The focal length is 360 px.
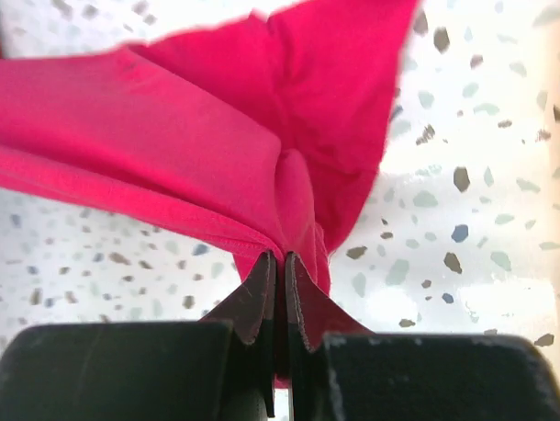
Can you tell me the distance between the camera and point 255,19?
35.3 cm

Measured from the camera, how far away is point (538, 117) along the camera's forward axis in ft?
0.919

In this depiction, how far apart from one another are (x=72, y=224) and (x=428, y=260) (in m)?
0.419

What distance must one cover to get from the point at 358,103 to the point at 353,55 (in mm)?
43

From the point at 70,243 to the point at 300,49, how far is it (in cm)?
36.7

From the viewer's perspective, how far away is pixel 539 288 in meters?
0.281

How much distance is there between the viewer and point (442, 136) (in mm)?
305

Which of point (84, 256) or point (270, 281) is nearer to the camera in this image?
point (270, 281)

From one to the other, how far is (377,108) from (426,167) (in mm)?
67

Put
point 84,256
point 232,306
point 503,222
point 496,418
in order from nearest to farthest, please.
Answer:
point 496,418 < point 232,306 < point 503,222 < point 84,256

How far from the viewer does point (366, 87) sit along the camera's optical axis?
320 mm

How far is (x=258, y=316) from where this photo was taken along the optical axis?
83 millimetres

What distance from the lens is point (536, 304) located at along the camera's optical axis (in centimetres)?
28.2

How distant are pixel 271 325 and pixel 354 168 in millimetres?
264

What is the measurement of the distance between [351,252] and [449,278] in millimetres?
87

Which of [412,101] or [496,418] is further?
[412,101]

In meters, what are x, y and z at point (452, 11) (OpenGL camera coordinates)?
(0.144, 0.167, -0.302)

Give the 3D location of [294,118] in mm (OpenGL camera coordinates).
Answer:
(13, 84, -332)

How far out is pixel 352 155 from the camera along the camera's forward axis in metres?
0.326

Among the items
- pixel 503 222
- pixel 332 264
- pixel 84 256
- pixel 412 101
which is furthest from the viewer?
pixel 84 256

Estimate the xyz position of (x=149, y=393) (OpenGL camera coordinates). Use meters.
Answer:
(-0.011, -0.015, -0.030)

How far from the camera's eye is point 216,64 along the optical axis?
336 millimetres
